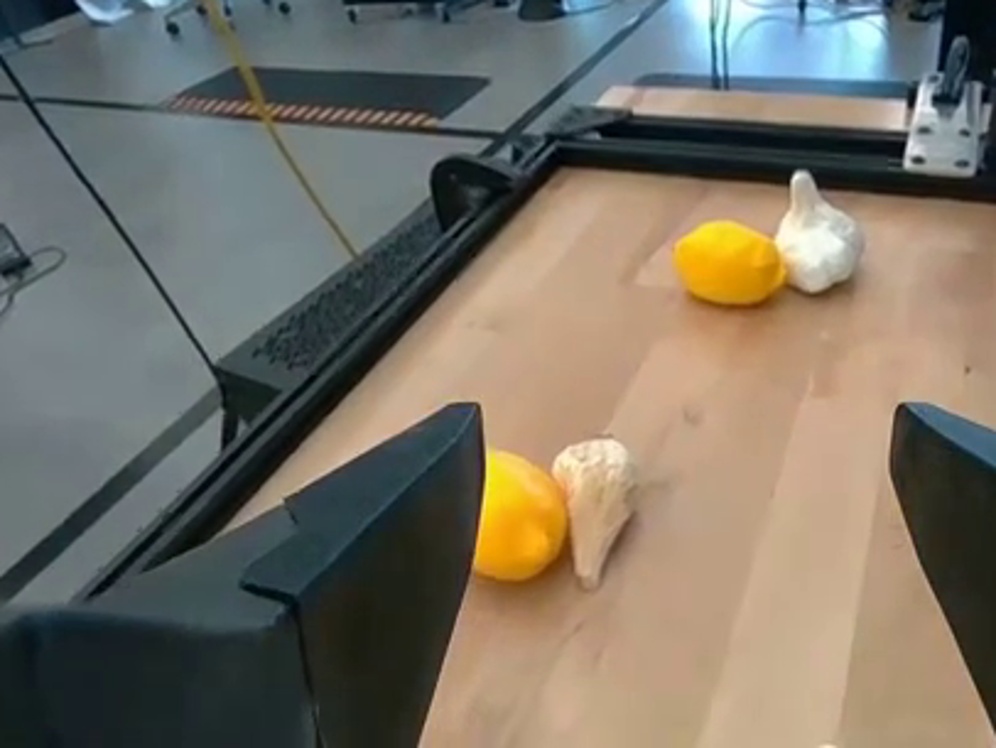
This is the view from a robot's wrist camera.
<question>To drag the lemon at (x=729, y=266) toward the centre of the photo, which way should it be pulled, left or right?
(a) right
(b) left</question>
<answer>b</answer>
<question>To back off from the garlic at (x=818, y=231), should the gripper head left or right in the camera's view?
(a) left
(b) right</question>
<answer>a</answer>
